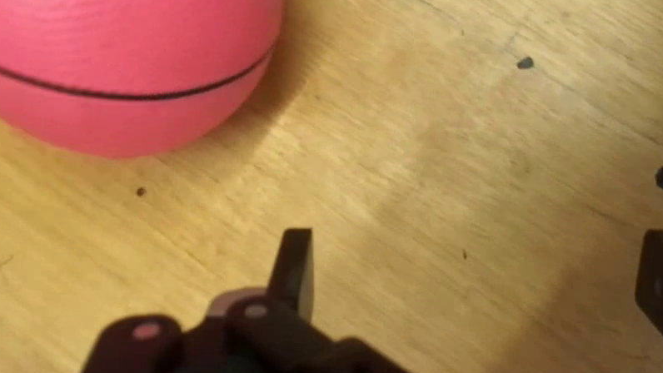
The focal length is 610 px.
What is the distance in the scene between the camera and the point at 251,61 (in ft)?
0.71

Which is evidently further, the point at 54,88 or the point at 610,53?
the point at 610,53

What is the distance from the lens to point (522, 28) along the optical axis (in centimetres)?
24.1

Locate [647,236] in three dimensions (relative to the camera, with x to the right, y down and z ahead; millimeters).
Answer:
(82, 13, 154)

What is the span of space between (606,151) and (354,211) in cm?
10.5

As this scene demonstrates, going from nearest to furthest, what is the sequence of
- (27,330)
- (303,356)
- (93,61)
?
1. (303,356)
2. (93,61)
3. (27,330)

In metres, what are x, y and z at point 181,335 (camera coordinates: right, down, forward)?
(-0.027, 0.027, 0.112)

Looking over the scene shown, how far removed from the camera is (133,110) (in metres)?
0.20

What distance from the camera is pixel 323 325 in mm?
266

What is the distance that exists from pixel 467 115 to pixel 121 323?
0.571ft

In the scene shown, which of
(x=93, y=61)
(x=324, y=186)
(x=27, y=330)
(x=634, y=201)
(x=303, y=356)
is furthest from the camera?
(x=27, y=330)

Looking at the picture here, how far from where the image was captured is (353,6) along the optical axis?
0.851 feet

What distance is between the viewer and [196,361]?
11.2 centimetres

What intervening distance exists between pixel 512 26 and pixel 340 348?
0.609ft

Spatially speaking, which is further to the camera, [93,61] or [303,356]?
[93,61]

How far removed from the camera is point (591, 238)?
0.24 m

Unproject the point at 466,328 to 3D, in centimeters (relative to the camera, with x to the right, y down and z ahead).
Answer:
(5.5, 5.8, 25.0)

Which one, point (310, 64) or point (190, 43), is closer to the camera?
point (190, 43)

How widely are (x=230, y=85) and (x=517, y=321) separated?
14.5 centimetres

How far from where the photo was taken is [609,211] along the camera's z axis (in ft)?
0.77

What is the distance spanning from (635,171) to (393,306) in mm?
111

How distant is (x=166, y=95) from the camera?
0.20 meters
